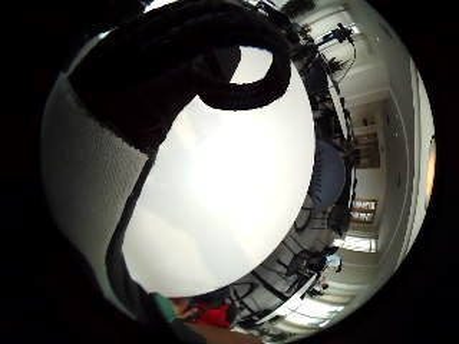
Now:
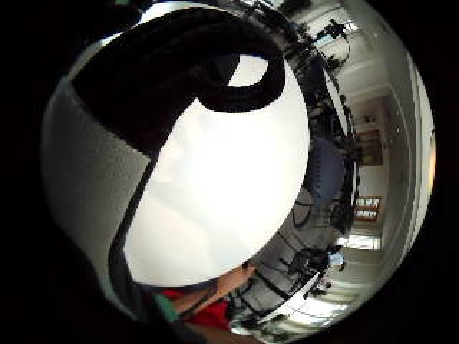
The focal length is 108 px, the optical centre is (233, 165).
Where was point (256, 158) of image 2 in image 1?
[267, 164]
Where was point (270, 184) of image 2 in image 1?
[279, 190]
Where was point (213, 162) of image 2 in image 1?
[225, 170]
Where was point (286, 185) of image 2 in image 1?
[293, 191]
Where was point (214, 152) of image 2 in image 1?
[226, 159]
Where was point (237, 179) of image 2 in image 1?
[249, 187]
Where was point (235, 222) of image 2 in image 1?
[246, 231]
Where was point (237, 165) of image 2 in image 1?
[249, 172]
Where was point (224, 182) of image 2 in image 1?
[236, 191]
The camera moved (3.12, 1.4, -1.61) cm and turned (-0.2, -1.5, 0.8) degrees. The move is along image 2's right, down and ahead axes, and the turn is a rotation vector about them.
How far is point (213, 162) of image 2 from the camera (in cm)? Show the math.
Same point in image 1: (225, 170)
Lens distortion: small
With the camera's turn undone = (225, 170) rotated by (0.2, 1.5, -0.8) degrees = (228, 170)
Shift in x = 228 - 213 = 15 px
Pixels from centre = 228 - 233 = -5 px
Depth = (focal length * move right - pixels from centre * move ahead) / shift = (108 * 3.12 - (-5) * (-1.61)) / 15 = (336.96 - 8.05) / 15 = 328.91 / 15 = 21.9 cm
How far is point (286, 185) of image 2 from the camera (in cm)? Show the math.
Same point in image 1: (293, 191)
Lens distortion: too large to triangulate
Estimated depth ≈ 31.1 cm
